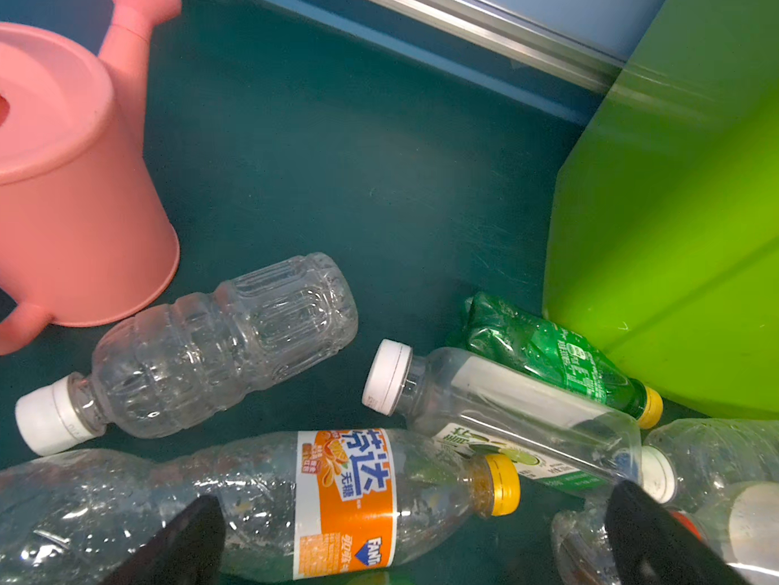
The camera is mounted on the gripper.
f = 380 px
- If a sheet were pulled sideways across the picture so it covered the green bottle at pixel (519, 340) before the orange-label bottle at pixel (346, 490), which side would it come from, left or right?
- Right.
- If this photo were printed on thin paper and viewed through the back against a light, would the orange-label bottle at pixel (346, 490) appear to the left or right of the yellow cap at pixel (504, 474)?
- Right.
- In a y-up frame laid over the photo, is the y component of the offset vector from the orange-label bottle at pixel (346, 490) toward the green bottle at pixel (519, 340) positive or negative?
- Positive.
